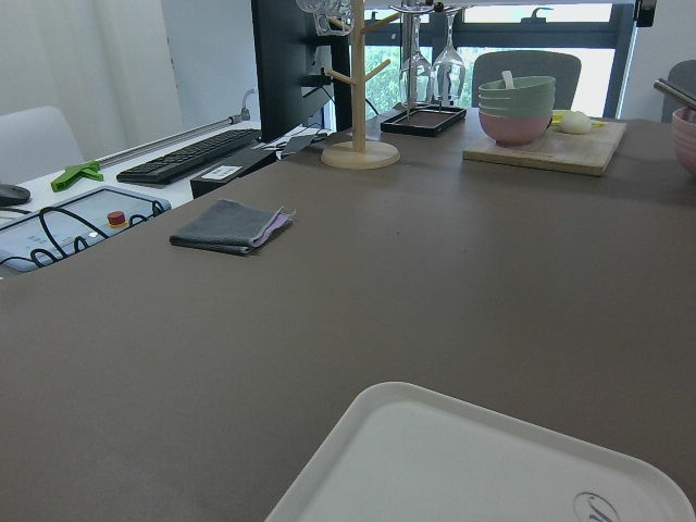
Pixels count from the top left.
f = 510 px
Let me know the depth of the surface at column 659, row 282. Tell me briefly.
53.2 centimetres or so.
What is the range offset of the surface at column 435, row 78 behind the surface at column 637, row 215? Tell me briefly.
Around 56.8 centimetres, I think.
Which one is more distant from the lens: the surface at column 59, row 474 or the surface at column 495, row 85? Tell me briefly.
The surface at column 495, row 85 is more distant.
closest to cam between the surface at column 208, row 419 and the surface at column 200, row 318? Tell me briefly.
The nearer one is the surface at column 208, row 419.
